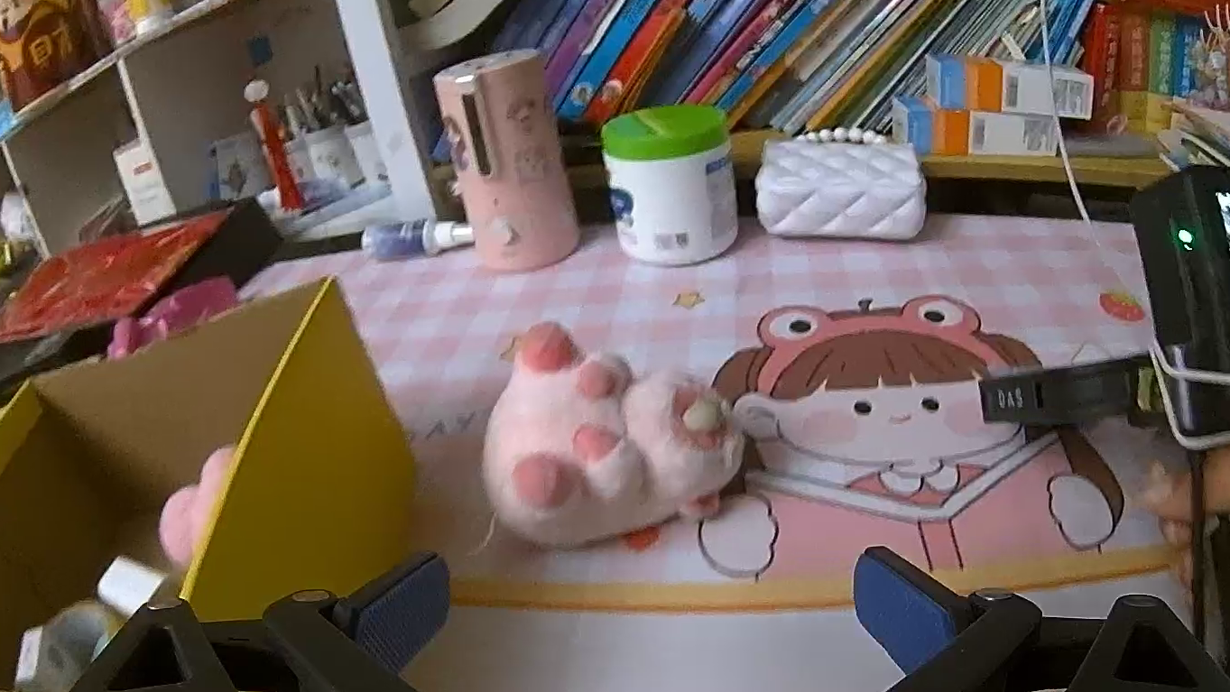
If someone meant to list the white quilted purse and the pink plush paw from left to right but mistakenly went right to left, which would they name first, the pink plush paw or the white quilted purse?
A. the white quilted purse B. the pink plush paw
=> A. the white quilted purse
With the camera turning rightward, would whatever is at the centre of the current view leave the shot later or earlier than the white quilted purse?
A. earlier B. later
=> A. earlier
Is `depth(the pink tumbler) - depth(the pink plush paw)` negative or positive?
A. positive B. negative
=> A. positive
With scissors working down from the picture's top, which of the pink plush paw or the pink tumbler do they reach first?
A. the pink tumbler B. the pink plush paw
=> A. the pink tumbler
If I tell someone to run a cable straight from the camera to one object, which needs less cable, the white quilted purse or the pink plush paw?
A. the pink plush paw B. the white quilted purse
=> A. the pink plush paw
